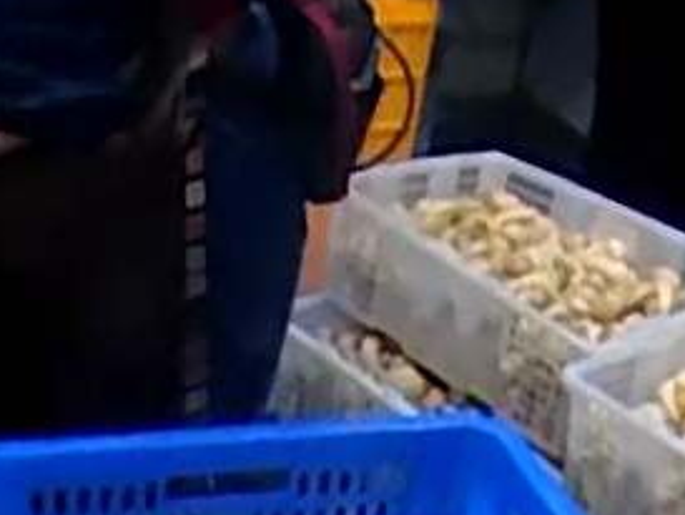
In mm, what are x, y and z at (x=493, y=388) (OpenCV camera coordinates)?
(170, 149, 1676)

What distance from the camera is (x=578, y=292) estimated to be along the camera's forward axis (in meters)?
1.725

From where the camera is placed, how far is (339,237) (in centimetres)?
181.1

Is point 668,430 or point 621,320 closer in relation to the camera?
point 668,430

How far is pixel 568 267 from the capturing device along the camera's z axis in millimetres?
1781

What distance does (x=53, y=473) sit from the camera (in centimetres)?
94.0

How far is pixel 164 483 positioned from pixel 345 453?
5.13 inches

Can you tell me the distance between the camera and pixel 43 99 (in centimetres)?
87.3

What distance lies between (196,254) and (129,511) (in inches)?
7.06

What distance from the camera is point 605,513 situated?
4.884ft

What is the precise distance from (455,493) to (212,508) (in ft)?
0.563

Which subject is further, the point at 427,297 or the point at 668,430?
the point at 427,297

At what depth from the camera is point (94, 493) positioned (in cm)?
95.9

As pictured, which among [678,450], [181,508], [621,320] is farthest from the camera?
[621,320]

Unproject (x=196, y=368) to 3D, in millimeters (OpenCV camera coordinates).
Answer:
(-102, 77, 1012)

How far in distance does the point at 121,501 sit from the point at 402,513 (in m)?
0.205

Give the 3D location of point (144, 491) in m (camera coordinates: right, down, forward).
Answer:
(-0.134, 0.158, 0.973)

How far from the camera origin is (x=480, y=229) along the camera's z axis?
1811mm

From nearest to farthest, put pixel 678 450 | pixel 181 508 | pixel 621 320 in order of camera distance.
pixel 181 508 → pixel 678 450 → pixel 621 320

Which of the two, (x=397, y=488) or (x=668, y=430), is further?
(x=668, y=430)

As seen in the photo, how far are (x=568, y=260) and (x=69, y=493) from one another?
96.6 centimetres

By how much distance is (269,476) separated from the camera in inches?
39.57

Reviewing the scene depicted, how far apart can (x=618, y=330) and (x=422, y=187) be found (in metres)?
0.394
